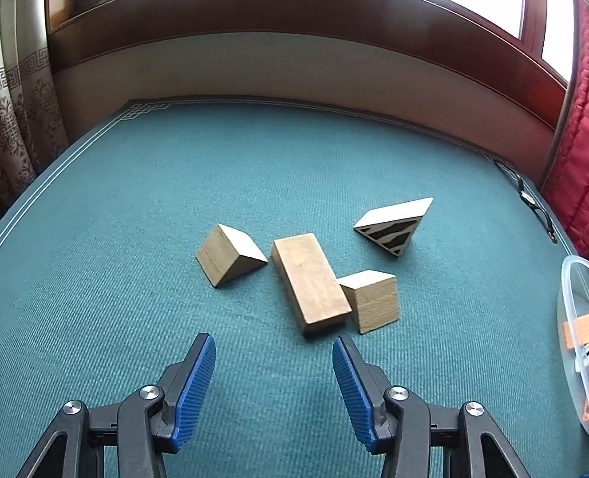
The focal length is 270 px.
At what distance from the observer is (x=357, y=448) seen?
10.1cm

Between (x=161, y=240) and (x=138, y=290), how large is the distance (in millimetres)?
44

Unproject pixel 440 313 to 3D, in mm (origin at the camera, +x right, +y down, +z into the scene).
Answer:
(100, 47, 160)

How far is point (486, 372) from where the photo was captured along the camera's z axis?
0.429 ft

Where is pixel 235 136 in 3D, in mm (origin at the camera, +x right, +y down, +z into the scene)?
(-67, -122, 300)

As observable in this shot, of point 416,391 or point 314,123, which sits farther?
point 314,123

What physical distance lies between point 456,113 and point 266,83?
1.119ft

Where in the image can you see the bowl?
[570,287]

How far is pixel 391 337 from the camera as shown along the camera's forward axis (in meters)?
0.146

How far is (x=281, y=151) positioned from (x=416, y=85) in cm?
29.8

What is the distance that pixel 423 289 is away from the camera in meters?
0.173

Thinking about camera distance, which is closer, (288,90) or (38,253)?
(38,253)

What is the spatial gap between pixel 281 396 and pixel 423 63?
49.4 cm

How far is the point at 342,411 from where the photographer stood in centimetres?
11.4

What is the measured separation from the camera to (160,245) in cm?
17.5

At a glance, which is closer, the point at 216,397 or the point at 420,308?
the point at 216,397

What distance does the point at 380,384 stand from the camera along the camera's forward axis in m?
0.081

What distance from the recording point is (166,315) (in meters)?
0.139
